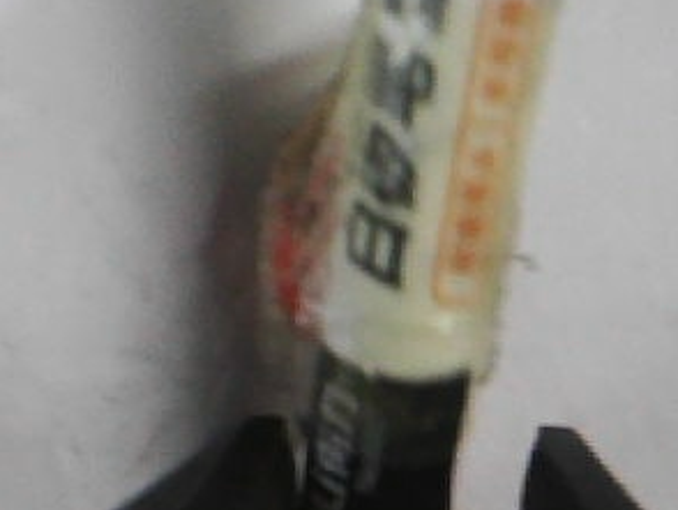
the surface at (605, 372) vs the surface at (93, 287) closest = The surface at (93, 287).
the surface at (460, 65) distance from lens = 4 inches.
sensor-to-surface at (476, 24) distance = 3 inches.
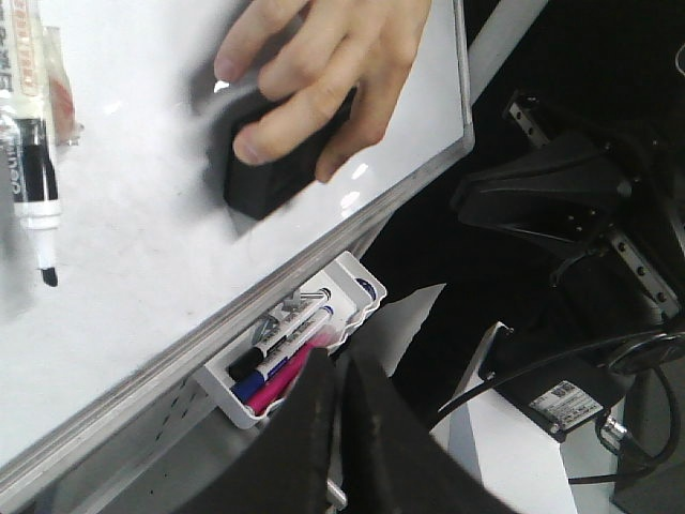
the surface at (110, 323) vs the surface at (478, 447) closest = The surface at (110, 323).
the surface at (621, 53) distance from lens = 24 inches.
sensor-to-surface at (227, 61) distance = 10 inches.
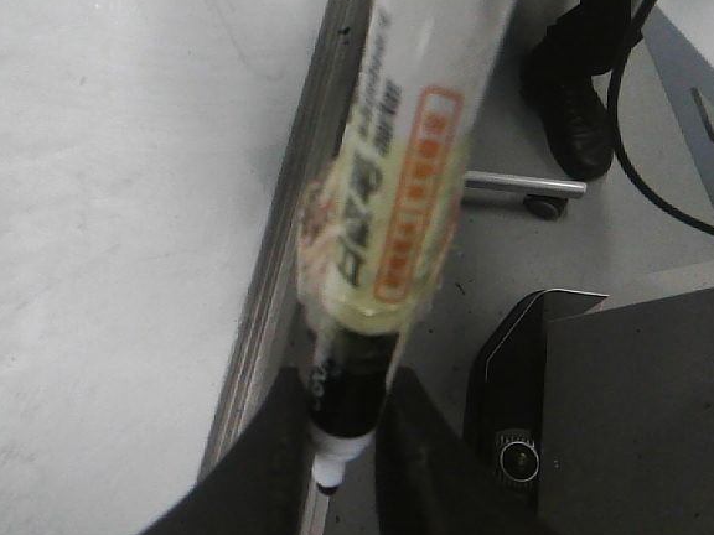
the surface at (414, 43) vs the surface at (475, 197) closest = The surface at (414, 43).
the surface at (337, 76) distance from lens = 9 inches.
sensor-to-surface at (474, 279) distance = 43 inches.
